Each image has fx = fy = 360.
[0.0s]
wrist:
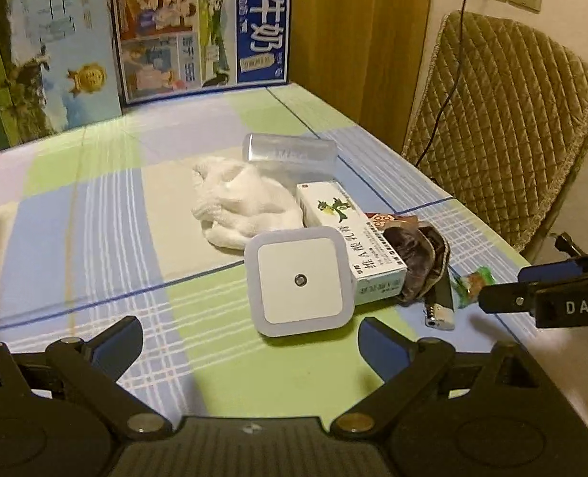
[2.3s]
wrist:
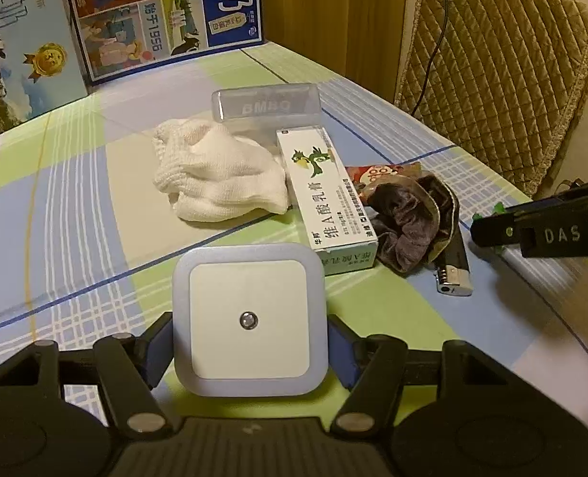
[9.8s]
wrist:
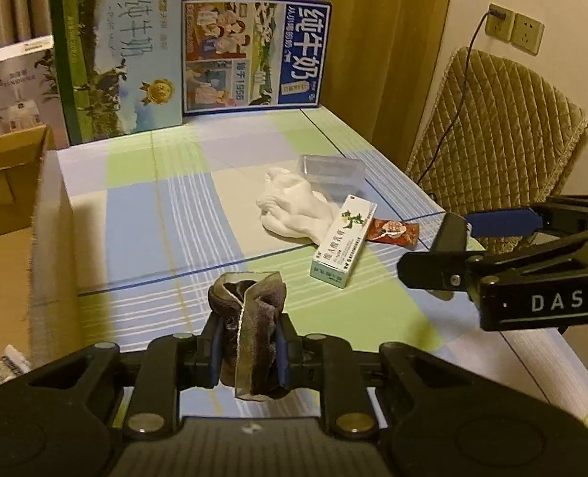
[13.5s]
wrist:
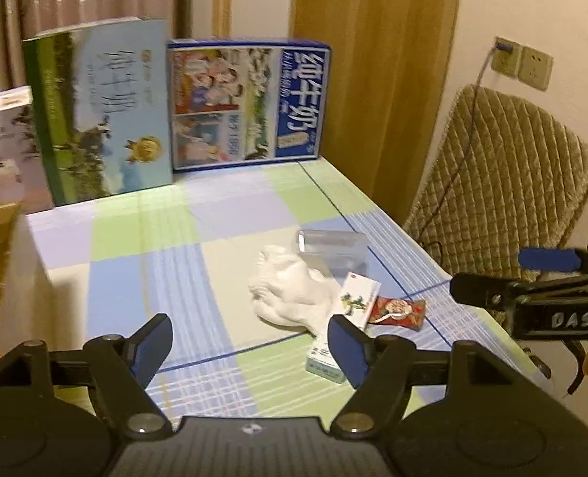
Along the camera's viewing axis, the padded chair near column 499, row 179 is 745 mm out.
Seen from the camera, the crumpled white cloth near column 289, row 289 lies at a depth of 352 mm.
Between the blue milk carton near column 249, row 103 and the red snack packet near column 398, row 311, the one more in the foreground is the red snack packet.
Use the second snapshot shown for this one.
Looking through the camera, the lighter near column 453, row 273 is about 203 mm away.
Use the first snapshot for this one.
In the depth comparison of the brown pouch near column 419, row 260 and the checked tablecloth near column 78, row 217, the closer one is the brown pouch.
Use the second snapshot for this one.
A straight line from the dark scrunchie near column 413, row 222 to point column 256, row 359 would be 117 mm long.
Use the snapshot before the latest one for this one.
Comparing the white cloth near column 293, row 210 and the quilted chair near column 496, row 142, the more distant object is the quilted chair.
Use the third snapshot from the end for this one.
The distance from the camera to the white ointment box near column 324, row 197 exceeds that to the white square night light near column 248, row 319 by 88 mm.
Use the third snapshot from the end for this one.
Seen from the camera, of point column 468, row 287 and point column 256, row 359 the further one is point column 468, row 287.
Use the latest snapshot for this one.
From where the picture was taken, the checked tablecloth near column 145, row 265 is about 407 mm away.
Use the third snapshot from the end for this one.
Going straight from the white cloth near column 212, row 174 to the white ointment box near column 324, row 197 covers 71 mm.
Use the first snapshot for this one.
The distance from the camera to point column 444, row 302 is 250 mm.
